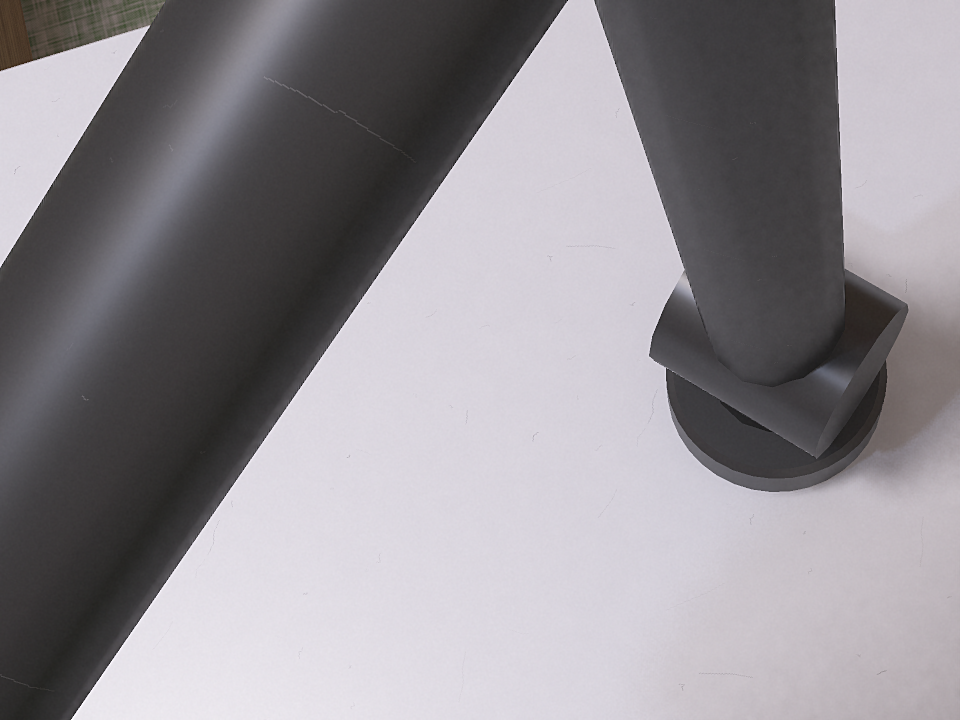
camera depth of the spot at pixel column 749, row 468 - 982 millimetres
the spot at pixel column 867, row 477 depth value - 1007 millimetres
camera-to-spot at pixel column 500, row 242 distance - 1076 millimetres
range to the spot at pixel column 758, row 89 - 532 millimetres
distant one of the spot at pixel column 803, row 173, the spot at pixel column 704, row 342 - the spot at pixel column 704, row 342
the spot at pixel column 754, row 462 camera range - 981 millimetres
